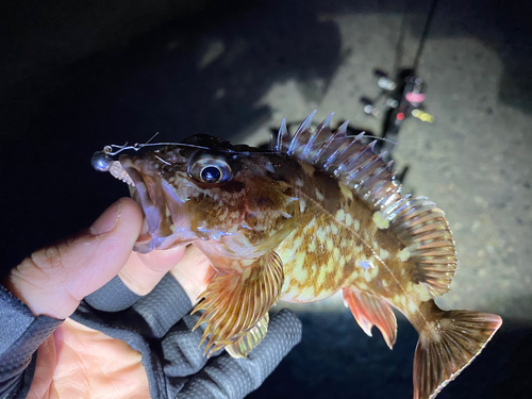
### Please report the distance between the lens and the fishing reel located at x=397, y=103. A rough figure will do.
around 42 centimeters

